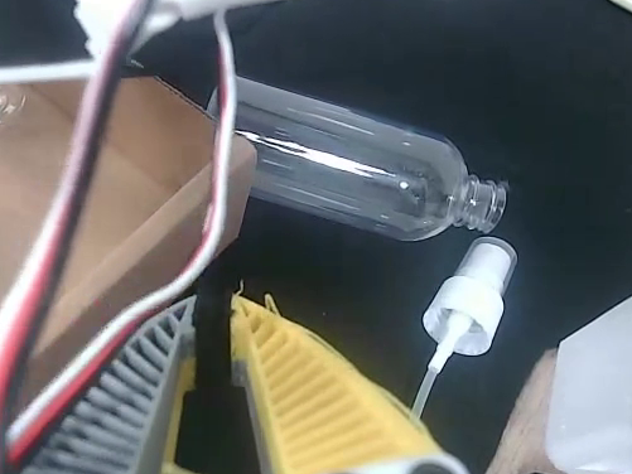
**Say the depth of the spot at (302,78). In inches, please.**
11.1 inches

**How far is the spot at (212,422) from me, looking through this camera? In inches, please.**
7.3 inches

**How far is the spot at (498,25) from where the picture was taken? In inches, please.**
13.2 inches

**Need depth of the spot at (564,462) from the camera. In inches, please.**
7.7 inches

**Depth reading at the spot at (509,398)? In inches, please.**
8.3 inches

